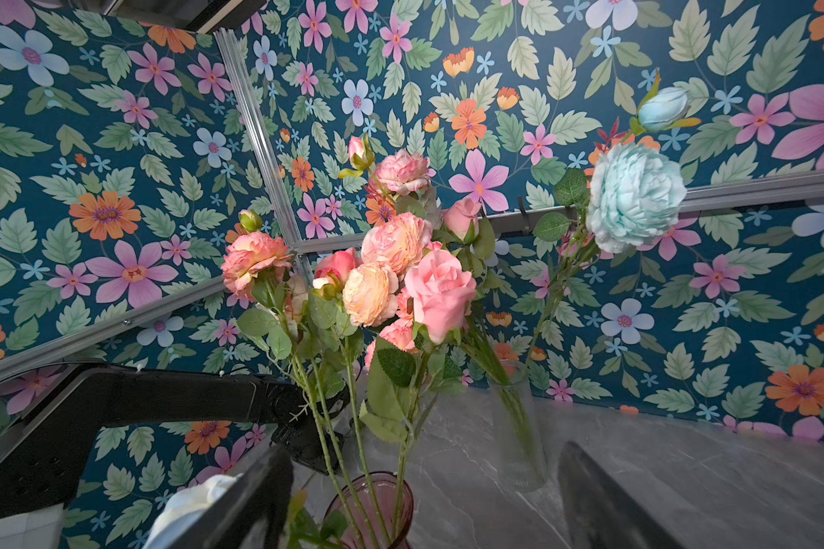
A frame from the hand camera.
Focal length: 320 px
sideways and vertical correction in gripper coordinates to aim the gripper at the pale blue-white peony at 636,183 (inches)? right: 6.2 in, then up: 1.6 in
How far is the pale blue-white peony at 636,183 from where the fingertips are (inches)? 9.4 in
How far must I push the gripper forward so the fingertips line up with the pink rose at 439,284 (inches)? 5.3 in
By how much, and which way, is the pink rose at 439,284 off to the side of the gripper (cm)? right: 1.6 cm
